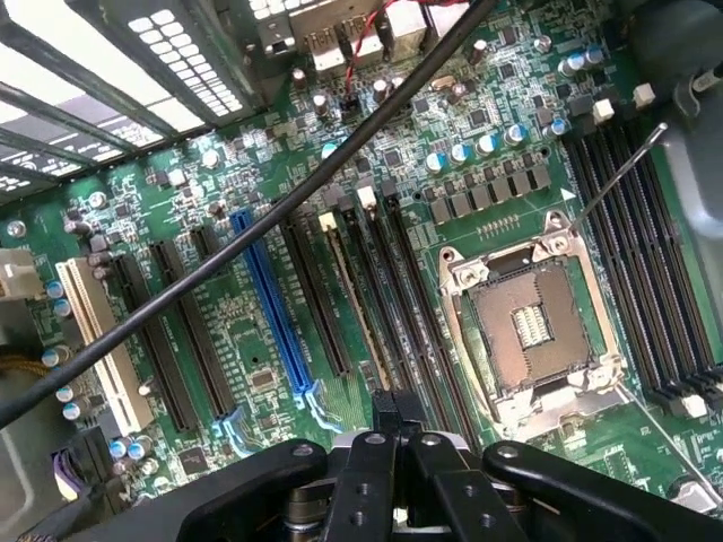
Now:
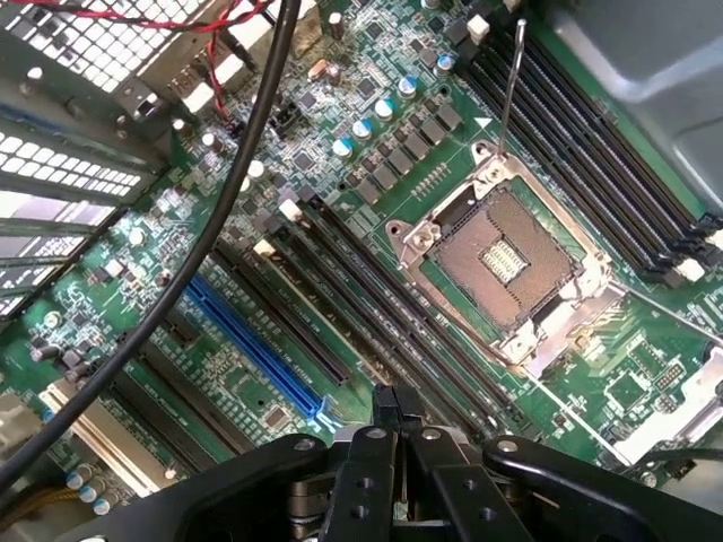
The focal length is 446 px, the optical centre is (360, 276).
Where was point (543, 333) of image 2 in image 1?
[539, 407]
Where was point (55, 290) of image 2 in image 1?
[112, 174]
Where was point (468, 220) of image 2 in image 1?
[516, 276]
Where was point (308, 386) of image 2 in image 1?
[306, 364]
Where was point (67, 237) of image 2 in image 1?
[147, 130]
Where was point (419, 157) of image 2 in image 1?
[498, 201]
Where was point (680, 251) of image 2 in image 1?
[691, 385]
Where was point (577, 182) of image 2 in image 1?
[626, 284]
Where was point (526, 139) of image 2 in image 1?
[599, 227]
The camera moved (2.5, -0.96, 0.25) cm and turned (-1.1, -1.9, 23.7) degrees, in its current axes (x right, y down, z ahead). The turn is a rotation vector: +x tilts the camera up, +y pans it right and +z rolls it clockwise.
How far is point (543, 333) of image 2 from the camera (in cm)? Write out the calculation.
Same point in image 1: (539, 407)
Lens distortion: small
With the camera's turn undone = (539, 407) rotated by (1.1, 1.9, -23.7) degrees = (592, 313)
Disparity in x = 592 - 543 = 49 px
Pixels from centre = 592 - 360 = 232 px
Depth = (focal length * move right - pixels from centre * move ahead) / disparity = (446 * 2.5 - 232 * 0.25) / 49 = (1115 - 58) / 49 = 1057 / 49 = 21.6 cm
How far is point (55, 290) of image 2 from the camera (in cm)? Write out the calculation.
Same point in image 1: (112, 174)
Lens distortion: small
With the camera's turn undone = (112, 174) rotated by (1.1, 1.9, -23.7) degrees = (109, 271)
Disparity in x = 109 - 55 = 54 px
Pixels from centre = 109 - 360 = -251 px
Depth = (focal length * move right - pixels from centre * move ahead) / disparity = (446 * 2.5 - (-251) * 0.25) / 54 = (1115 - (-62.75)) / 54 = 1177.75 / 54 = 21.8 cm
